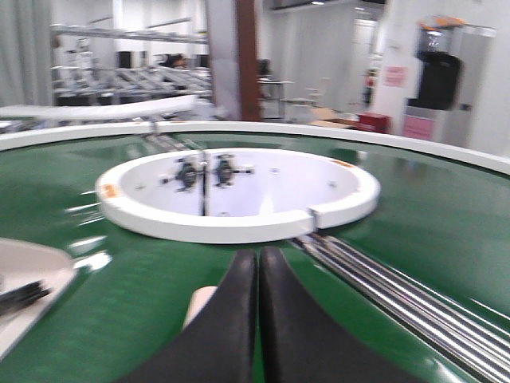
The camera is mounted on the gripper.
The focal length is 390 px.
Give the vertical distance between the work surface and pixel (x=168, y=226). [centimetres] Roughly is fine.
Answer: 3
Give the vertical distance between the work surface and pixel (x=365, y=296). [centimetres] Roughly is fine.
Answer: 0
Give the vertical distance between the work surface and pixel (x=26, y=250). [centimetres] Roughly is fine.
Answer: 4
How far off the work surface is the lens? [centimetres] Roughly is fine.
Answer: 31
